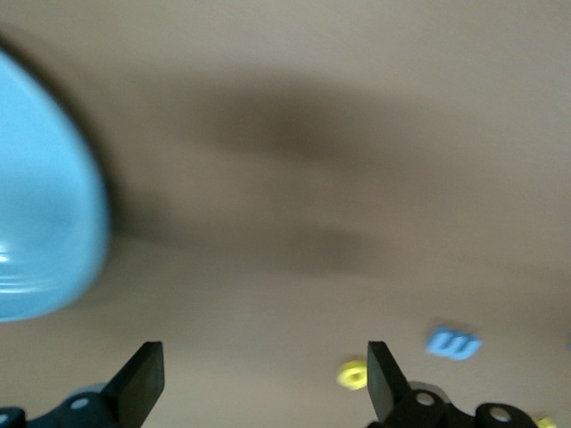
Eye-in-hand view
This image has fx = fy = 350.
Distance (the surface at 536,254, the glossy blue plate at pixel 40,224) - 336 mm
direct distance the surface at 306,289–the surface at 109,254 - 143 mm
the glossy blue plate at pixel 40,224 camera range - 222 mm
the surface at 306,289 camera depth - 256 mm
